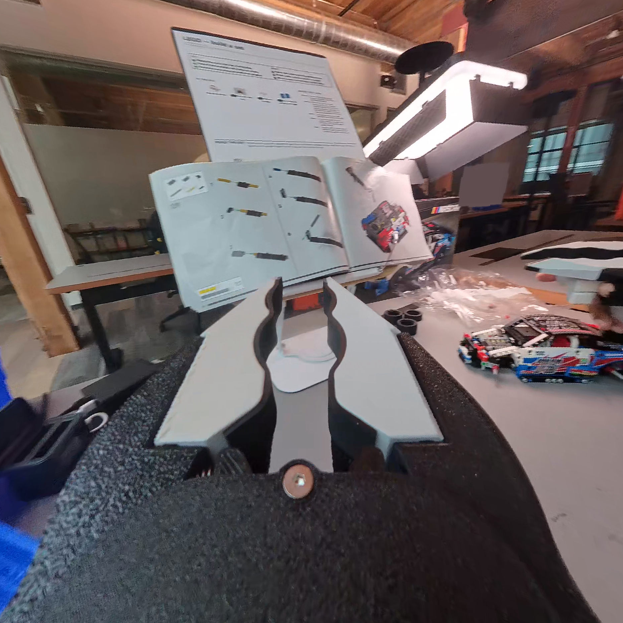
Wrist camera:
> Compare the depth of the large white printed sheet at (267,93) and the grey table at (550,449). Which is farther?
large white printed sheet
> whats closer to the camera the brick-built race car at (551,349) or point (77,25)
brick-built race car at (551,349)
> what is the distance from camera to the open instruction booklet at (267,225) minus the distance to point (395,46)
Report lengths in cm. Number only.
-297.1
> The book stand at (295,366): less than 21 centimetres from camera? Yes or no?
No
